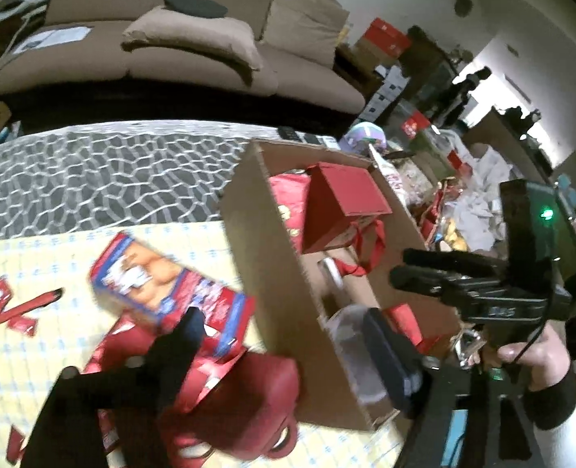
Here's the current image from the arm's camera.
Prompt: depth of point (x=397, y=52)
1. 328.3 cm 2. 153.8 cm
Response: 2

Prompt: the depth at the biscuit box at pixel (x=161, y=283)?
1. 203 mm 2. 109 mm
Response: 1

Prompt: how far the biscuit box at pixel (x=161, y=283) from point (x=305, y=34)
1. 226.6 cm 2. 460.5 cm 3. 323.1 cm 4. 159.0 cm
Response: 4

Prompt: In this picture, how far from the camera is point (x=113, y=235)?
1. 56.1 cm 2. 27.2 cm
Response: 2

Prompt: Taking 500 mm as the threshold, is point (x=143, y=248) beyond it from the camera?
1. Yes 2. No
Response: 2

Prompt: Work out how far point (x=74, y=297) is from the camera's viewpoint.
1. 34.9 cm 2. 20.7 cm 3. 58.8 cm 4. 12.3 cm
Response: 2

